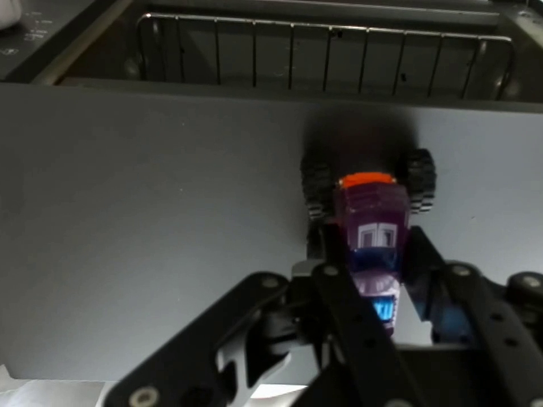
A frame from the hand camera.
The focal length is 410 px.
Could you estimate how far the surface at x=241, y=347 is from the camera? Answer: 0.101m
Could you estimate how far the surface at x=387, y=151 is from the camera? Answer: 0.178m
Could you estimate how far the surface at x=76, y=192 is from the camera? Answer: 0.201m
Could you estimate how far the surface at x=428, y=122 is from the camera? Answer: 0.169m
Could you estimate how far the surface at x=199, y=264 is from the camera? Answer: 0.223m
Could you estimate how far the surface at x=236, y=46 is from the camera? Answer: 0.297m
